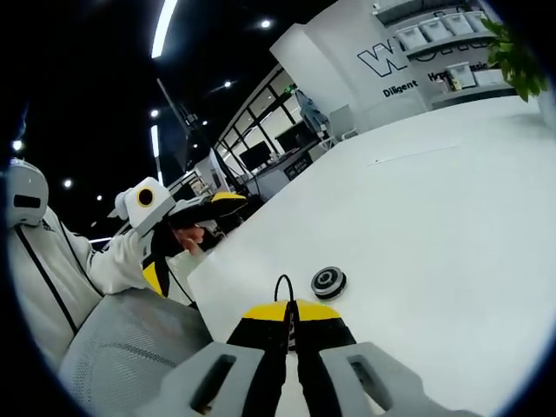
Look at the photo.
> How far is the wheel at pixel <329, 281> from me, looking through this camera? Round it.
20 centimetres.
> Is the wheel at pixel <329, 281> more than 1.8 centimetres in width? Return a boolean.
True
